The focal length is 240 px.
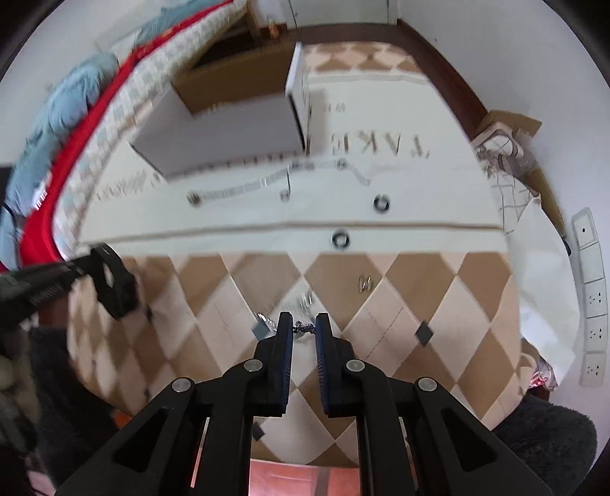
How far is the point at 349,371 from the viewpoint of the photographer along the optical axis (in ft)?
0.234

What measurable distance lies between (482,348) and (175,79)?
1.435ft

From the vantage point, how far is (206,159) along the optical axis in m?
0.218

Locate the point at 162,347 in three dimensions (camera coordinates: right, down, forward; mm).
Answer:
(-130, 82, 177)

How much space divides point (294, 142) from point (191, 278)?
0.502 feet

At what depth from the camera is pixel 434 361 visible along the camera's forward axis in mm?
137

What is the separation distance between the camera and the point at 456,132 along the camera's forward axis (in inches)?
7.41

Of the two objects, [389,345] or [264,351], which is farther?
[389,345]

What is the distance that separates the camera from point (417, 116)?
201mm

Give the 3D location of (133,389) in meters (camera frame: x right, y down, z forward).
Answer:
(-0.178, 0.137, 0.169)

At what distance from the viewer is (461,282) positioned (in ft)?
0.488

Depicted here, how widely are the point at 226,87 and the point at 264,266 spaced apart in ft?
0.795

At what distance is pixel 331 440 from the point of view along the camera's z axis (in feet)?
0.434

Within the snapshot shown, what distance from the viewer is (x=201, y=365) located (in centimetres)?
16.7

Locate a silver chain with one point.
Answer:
[303,326]

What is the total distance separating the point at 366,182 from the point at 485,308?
0.144m

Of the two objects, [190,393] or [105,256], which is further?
[105,256]

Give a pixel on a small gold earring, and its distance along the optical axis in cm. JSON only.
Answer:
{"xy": [365, 283], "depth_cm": 16.4}

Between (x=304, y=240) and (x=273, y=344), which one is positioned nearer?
(x=273, y=344)
